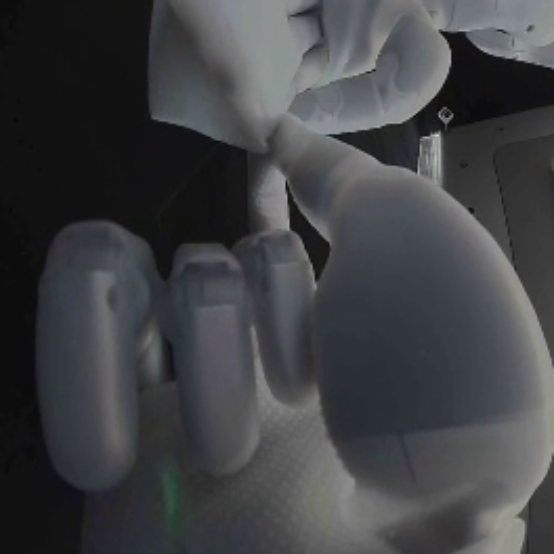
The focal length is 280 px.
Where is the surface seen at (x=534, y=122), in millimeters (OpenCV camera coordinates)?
(2190, -991, 1592)

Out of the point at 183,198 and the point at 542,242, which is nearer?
the point at 183,198

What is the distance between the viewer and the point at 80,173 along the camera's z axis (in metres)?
0.386

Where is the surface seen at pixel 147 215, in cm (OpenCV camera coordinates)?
(-23.8, -8.3, 49.0)

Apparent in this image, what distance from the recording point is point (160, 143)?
0.504 meters

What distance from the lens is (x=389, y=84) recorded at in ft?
0.413

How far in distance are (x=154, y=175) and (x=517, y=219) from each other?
193.8 cm

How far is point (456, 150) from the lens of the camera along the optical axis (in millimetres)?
2106

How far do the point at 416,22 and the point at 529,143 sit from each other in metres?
2.487

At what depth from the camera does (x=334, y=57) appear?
136mm

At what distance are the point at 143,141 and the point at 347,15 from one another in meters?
0.464

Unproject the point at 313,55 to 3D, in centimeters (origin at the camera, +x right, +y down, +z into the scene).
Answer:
(1.8, -9.8, 13.5)

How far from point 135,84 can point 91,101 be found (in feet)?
0.312

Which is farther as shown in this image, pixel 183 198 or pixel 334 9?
pixel 183 198

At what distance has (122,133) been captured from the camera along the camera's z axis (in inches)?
17.34

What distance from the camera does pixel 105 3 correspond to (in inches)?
14.88

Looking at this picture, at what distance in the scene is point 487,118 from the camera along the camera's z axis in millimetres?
2027

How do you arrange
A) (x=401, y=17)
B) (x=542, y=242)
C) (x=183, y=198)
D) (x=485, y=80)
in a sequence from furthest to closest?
(x=485, y=80) > (x=542, y=242) > (x=183, y=198) > (x=401, y=17)

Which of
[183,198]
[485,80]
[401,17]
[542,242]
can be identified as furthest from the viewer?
[485,80]

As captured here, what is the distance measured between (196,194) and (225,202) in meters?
0.082

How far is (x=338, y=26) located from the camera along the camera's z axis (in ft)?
0.414

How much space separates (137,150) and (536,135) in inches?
105.17
